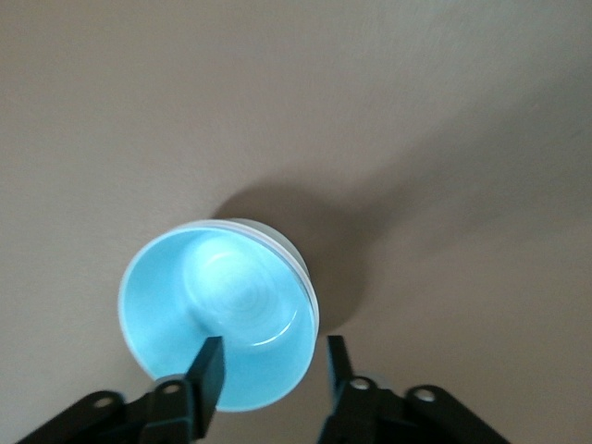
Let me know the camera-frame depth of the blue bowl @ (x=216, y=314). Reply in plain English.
24.7 cm or so.

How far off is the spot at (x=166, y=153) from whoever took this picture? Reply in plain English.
Around 25.1 cm.

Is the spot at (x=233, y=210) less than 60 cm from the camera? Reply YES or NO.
YES

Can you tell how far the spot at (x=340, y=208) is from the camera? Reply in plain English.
Around 24.6 cm.

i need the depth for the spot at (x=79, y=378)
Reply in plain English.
Roughly 31.1 cm from the viewpoint.

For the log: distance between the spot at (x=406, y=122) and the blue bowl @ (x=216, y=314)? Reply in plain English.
The distance is about 17.9 cm.

